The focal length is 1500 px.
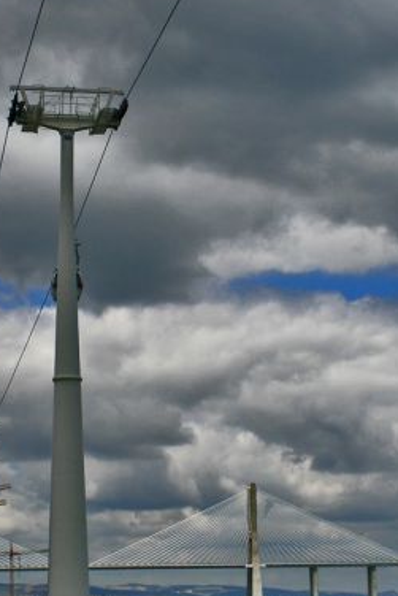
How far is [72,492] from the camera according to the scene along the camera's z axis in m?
49.6

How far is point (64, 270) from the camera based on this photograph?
166 feet

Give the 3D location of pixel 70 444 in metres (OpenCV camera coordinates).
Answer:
(-4.23, 4.83, 49.51)

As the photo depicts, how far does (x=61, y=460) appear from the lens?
49496 mm

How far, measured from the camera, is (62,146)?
2058 inches

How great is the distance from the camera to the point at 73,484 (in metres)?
49.6

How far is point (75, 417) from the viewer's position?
4961 centimetres

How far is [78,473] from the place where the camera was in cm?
4973

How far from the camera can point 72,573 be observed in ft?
163

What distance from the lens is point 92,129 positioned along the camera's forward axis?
5227 cm
